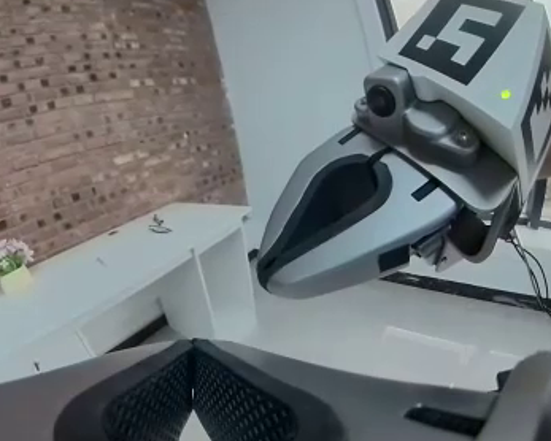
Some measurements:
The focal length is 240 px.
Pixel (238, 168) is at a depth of 2019 mm.
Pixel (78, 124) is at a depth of 883 mm.
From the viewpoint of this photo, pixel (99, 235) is 1047 mm away.
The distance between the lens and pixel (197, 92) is 1552 mm.
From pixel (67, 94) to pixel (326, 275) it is 1399 mm.
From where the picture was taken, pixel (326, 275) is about 124 mm away.
